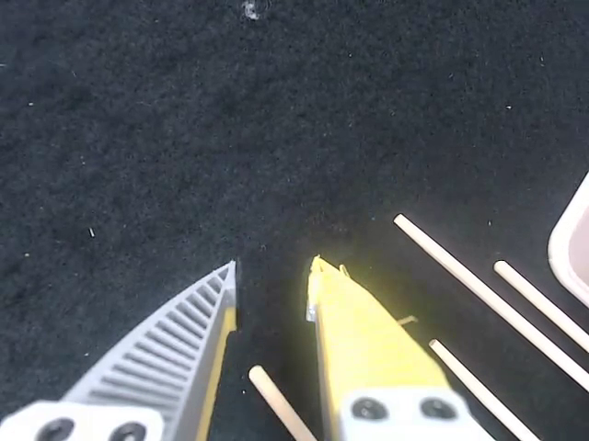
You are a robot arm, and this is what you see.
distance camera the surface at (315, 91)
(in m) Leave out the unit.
0.186
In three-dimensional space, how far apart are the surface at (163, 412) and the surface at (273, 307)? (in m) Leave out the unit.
0.086
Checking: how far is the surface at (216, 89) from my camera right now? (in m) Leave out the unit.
0.179
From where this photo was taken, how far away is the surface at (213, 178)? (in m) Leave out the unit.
0.170
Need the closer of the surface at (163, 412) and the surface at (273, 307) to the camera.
surface at (163, 412)
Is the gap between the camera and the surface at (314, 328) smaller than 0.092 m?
no
